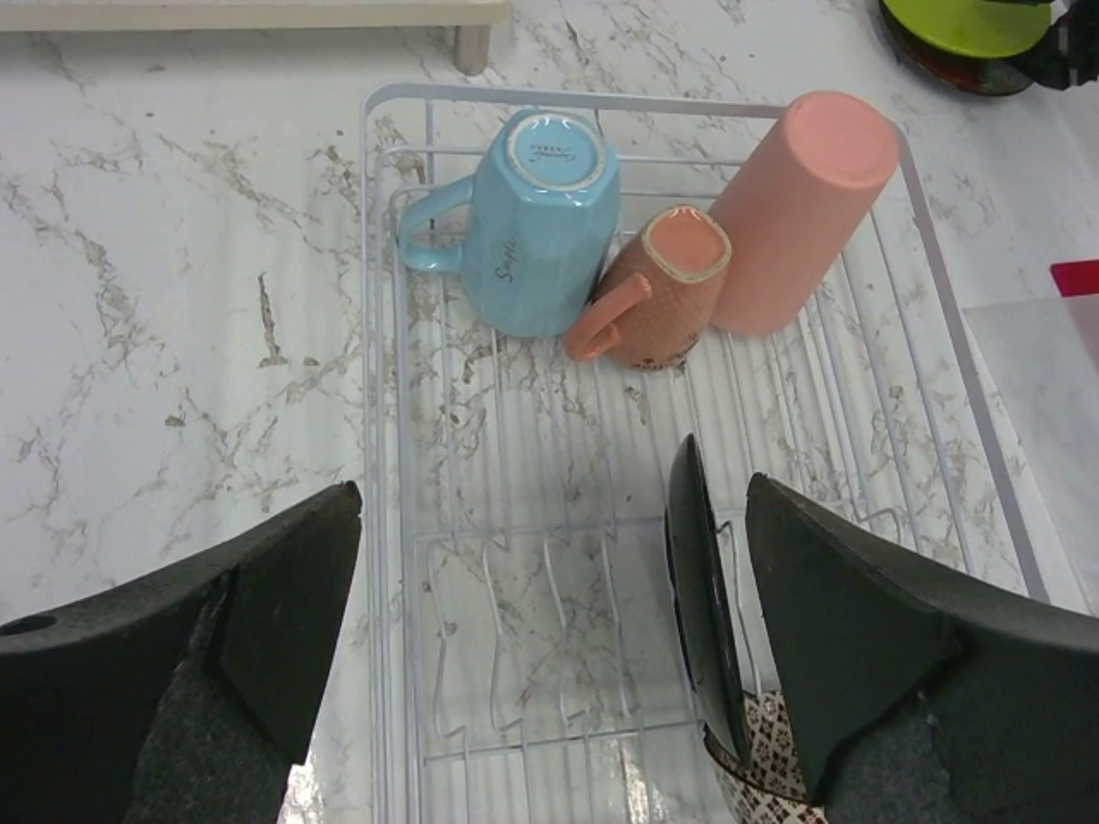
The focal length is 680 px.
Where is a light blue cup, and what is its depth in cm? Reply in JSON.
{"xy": [543, 198], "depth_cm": 30.6}
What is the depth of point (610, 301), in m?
0.345
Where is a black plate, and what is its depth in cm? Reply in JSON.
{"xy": [704, 617], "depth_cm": 25.0}
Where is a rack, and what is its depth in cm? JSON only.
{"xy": [533, 699], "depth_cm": 35.7}
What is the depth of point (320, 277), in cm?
41.4
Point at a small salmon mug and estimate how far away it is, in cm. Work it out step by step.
Pixel: (646, 318)
Edge pixels: (616, 360), (709, 218)
Span in pixels = √((709 - 616)² + (360 - 218)²) = 170 px
Actual span ≈ 9.7 cm
Distance = focal length · actual span / span in pixels = 680 · 9.7 / 170 = 38.8 cm
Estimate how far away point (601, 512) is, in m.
0.398
